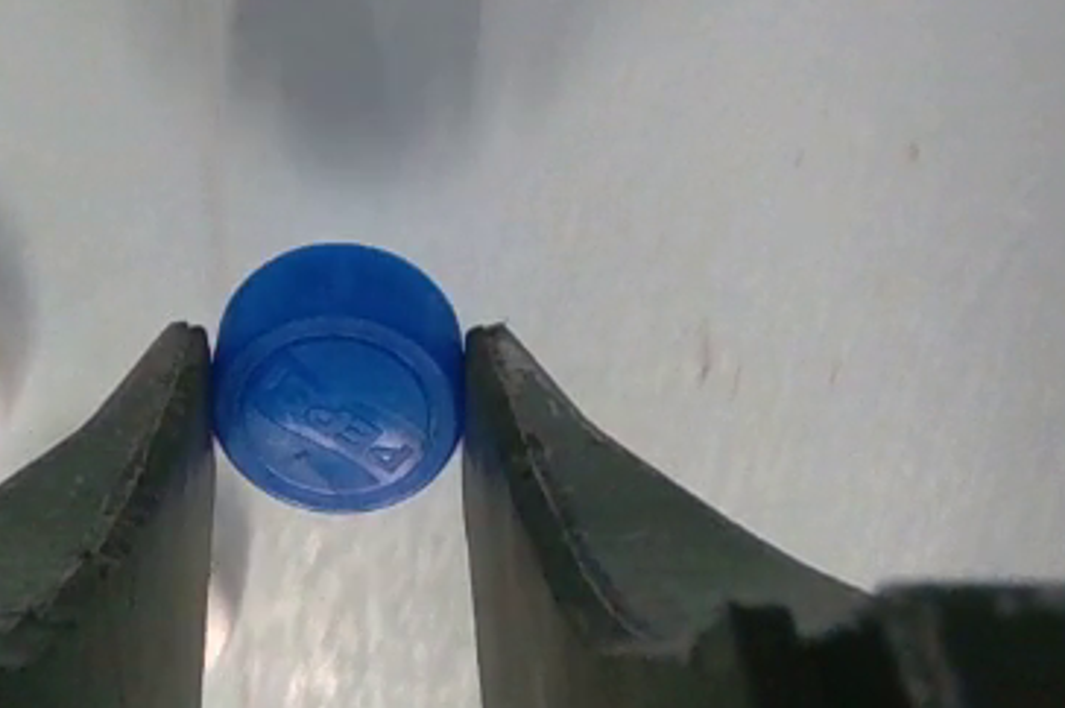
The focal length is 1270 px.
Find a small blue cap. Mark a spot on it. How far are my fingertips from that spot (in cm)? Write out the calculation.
Where the fingertips would meet: pixel (341, 352), depth: about 14.9 cm
Small blue cap: pixel (340, 375), depth: about 13.6 cm
Forward = object depth - fingertip depth = 13.6 - 14.9 = -1.3 cm
Right of the fingertips: about 0.0 cm
Down from the fingertips: about 0.1 cm
Total distance = sqrt(forward^2 + right^2 + down^2) = sqrt((-1.3)^2 + 0.0^2 + 0.1^2) = 1.3 cm
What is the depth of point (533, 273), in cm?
17.1
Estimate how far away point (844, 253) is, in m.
0.165
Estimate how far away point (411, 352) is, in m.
0.136
